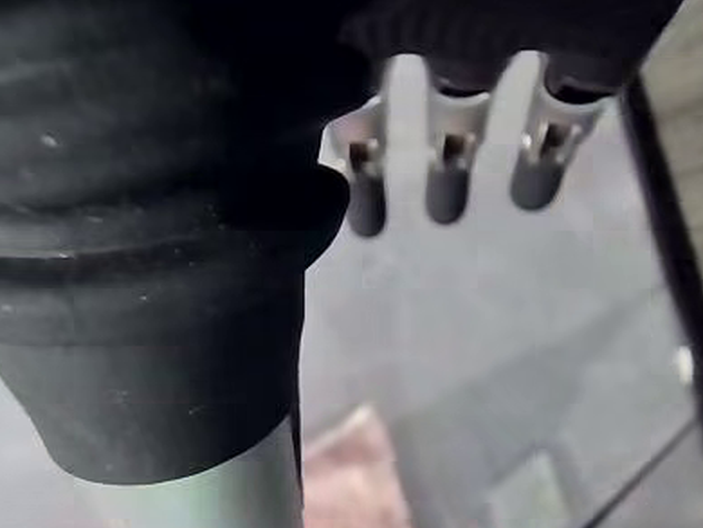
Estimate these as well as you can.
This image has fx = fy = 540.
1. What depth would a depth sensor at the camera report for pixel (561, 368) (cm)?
51.9 centimetres
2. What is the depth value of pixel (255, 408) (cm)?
6.8 centimetres
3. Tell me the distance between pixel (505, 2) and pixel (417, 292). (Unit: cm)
36.2 centimetres
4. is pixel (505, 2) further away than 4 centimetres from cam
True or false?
True
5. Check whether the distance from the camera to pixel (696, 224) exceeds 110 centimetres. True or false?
False
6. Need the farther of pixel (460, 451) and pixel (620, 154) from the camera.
Pixel (620, 154)
